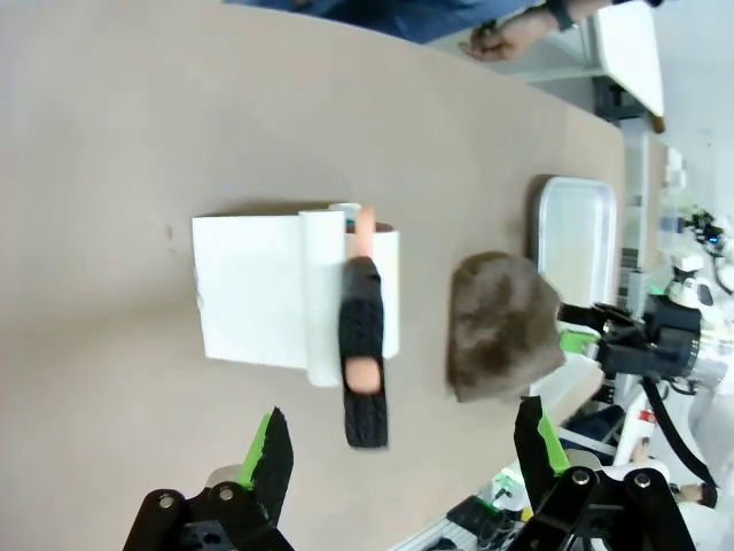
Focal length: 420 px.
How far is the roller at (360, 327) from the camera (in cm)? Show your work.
Real size ≈ 2.0 cm
Edge pixels: (338, 328), (383, 327)
Apparent size = √((383 - 338)² + (328 - 327)²) = 45 px
Distance from the camera = focal length · real size / apparent size = 420 · 2.0 / 45 = 18.7 cm
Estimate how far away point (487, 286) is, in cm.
45.6
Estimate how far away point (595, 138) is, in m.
0.66
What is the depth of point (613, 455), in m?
1.76
